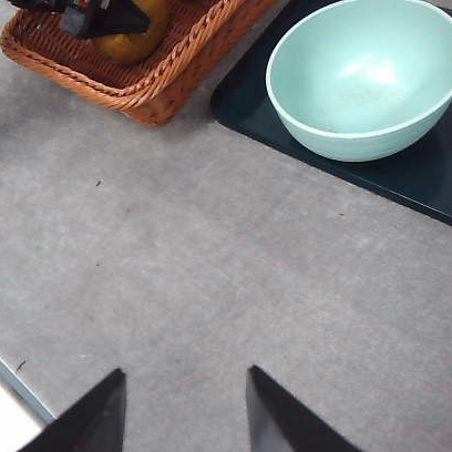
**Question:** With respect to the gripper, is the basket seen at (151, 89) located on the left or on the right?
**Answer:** Hmm, left.

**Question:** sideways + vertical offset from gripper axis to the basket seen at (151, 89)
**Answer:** Aligning the claw with the basket seen at (151, 89) in the gripper's own frame takes 0.9 in left and 2.3 in up.

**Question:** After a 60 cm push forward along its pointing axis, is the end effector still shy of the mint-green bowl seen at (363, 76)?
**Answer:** No

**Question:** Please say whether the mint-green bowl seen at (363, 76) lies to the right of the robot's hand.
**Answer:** Yes

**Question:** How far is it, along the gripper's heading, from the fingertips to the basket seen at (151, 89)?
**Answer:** Roughly 10.9 in ahead of the tips.

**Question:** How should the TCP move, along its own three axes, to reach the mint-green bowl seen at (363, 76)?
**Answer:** Shift 5.2 in right, 2.6 in up and 11.5 in forward.

